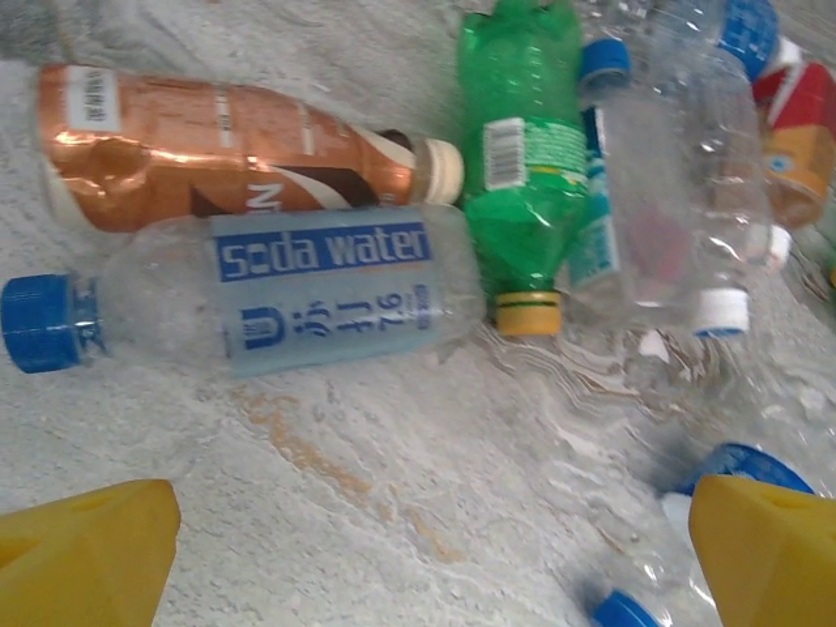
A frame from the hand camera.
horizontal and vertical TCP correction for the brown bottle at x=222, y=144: 7.2 cm to the left, then 4.9 cm up
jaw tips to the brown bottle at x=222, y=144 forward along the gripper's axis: 11.4 cm
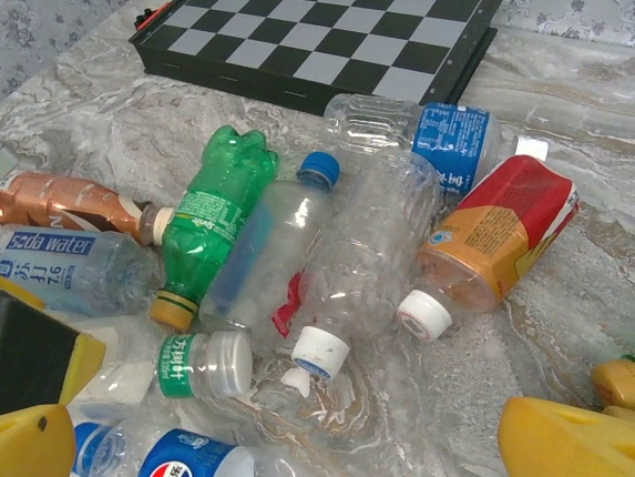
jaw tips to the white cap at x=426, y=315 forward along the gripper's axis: 14.7 cm
